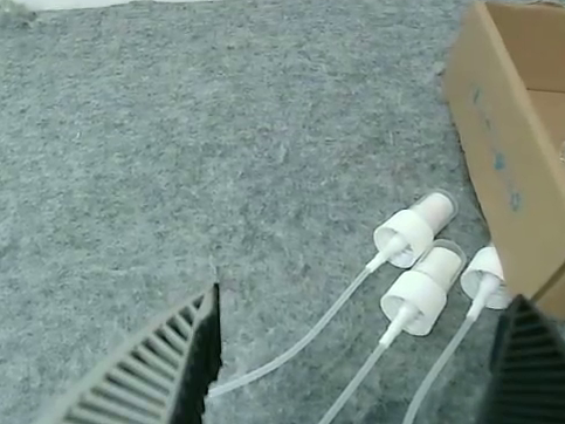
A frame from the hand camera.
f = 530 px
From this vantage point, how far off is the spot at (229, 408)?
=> The camera is 19.0 cm from the spot at (229, 408).
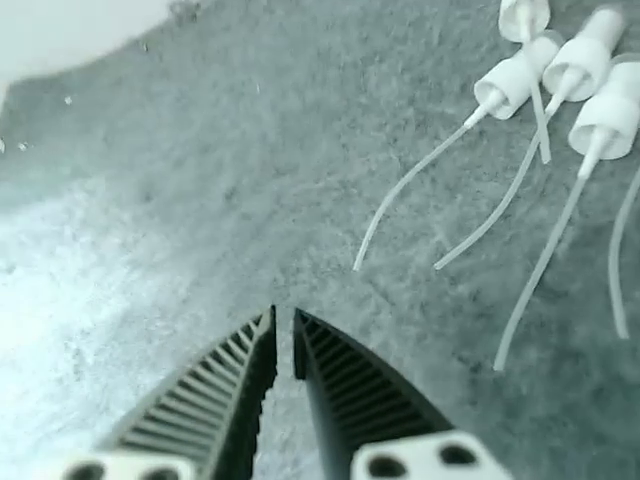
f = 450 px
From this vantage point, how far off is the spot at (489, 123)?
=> The camera is 21.7 cm from the spot at (489, 123).
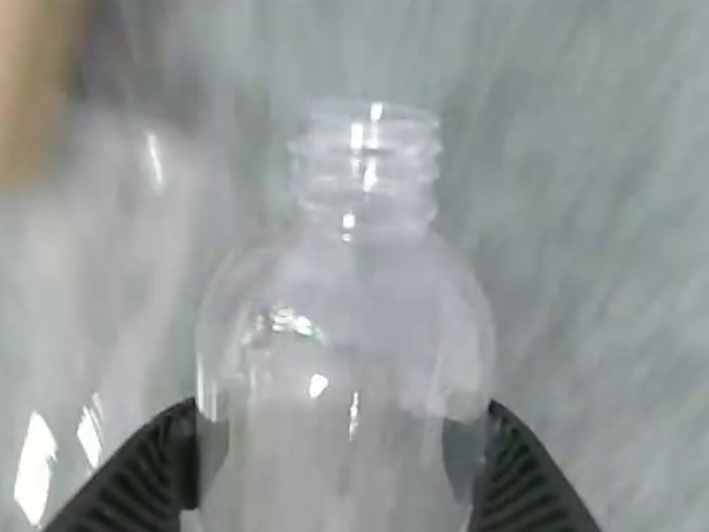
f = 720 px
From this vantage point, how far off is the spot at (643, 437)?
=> The camera is 23.8 cm from the spot at (643, 437).
